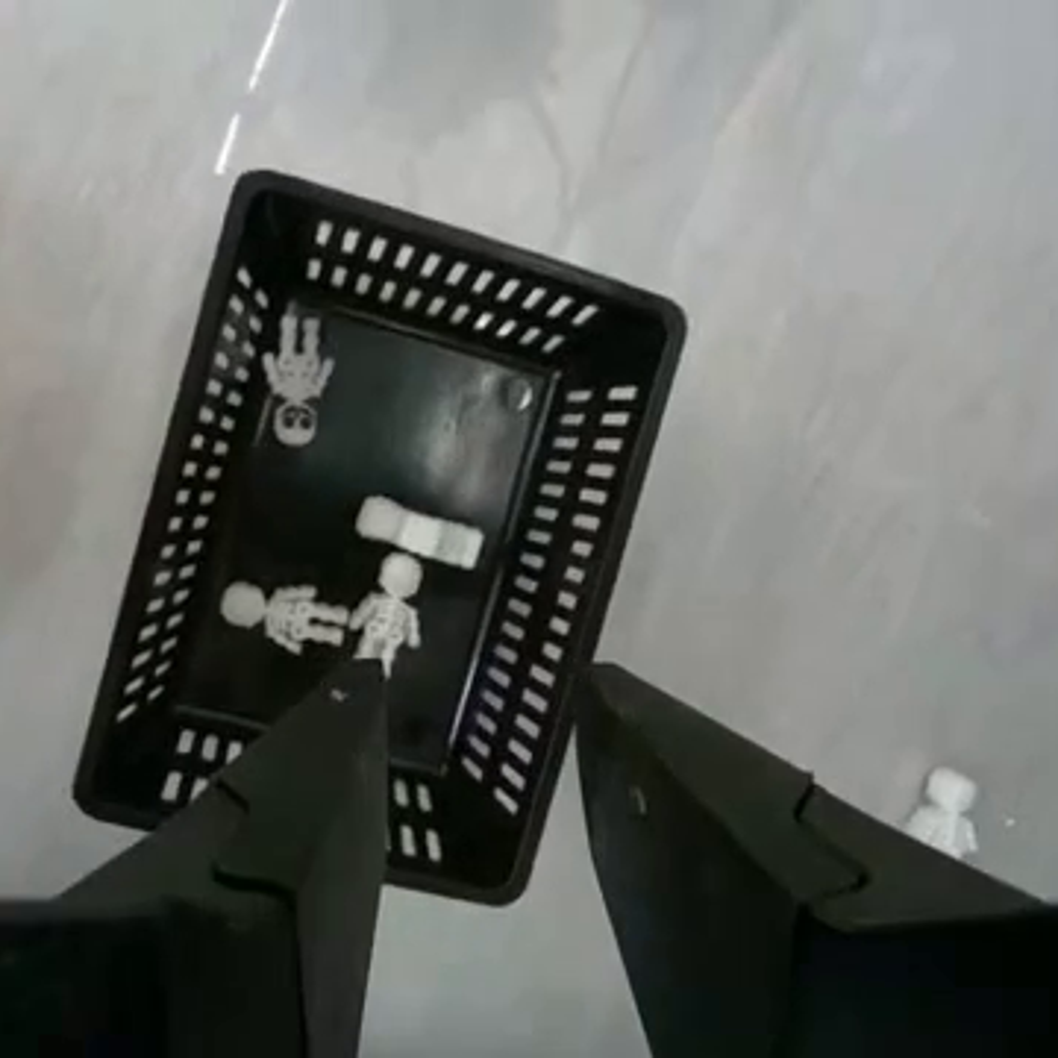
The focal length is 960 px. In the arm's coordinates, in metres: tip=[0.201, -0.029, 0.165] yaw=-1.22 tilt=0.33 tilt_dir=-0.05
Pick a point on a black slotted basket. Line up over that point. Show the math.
Black slotted basket: at (454, 312)
Where the gripper would land: (360, 581)
Gap right in the image ~ 0.025 m
Gap up in the image ~ 0.074 m
Image right, in the arm's axes = (cos(yaw), sin(yaw)) = (cos(-1.22), sin(-1.22)) = (0.344, -0.939)
Image up, in the arm's axes = (-sin(yaw), cos(yaw)) = (0.939, 0.344)
Move = gap right * image right + gap up * image up = 0.025 * (0.344, -0.939) + 0.074 * (0.939, 0.344) = (0.078, 0.002) m
Goal = tip + move = (0.201, -0.029) + (0.078, 0.002) = (0.279, -0.027) m
Length of the move = sqrt(0.078**2 + 0.002**2) = 0.078 m
Lined up to begin with (within 0.02 m)? 0.078 >= 0.02, so no
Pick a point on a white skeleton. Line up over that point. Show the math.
White skeleton: at (304, 621)
Where the gripper would land: (360, 581)
Gap right in the image ~ -0.017 m
Gap up in the image ~ -0.011 m
Image right, in the arm's axes = (cos(yaw), sin(yaw)) = (cos(-1.22), sin(-1.22)) = (0.344, -0.939)
Image up, in the arm's axes = (-sin(yaw), cos(yaw)) = (0.939, 0.344)
Move = gap right * image right + gap up * image up = -0.017 * (0.344, -0.939) + (-0.011) * (0.939, 0.344) = (-0.016, 0.012) m
Goal = tip + move = (0.201, -0.029) + (-0.016, 0.012) = (0.185, -0.017) m
Length of the move = sqrt((-0.016)**2 + 0.012**2) = 0.02000 m
Lined up to begin with (within 0.02 m)? 0.02000 >= 0.02, so no
